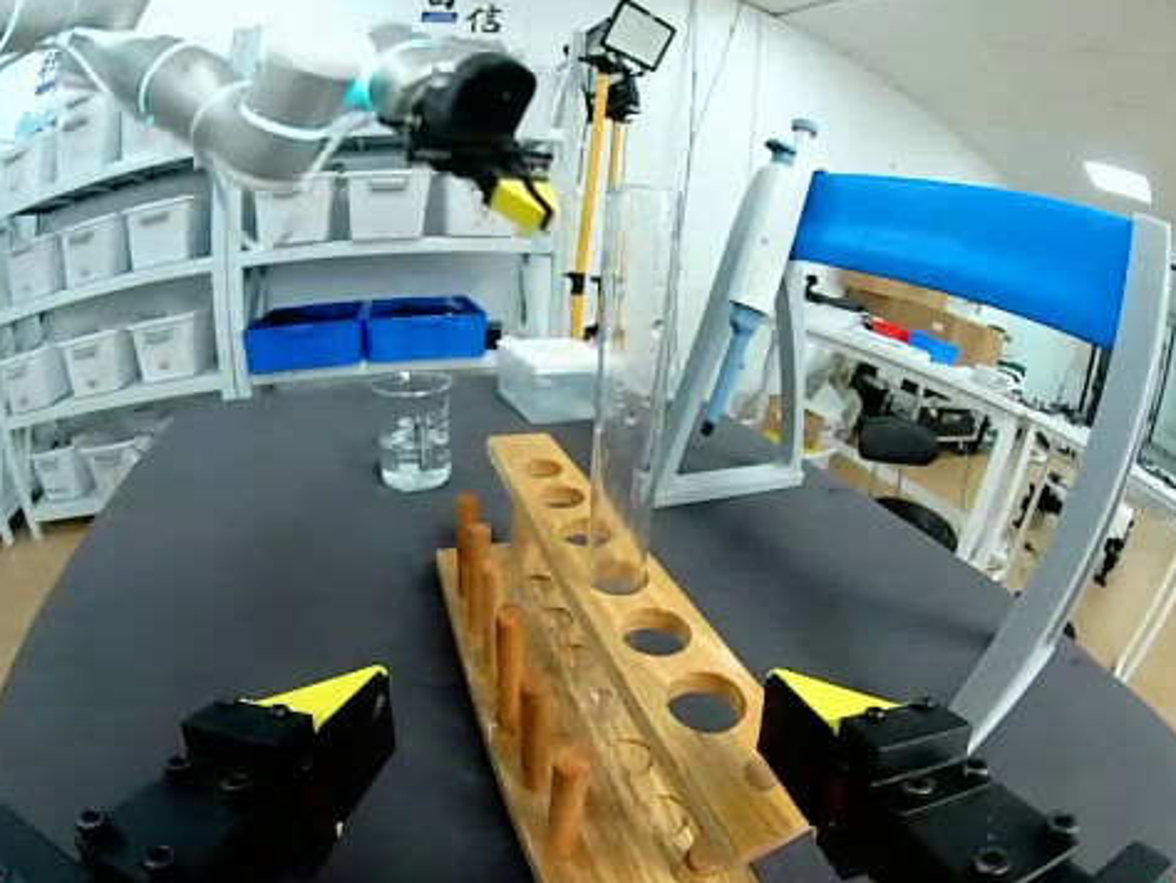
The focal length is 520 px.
Q: The test tube near (x=638, y=279) — depth (cm)?
A: In this image, the depth of the test tube near (x=638, y=279) is roughly 13.1 cm.
Q: 3 cm of clearance, enough for the test tube near (x=638, y=279)? (Y/N)
A: Y
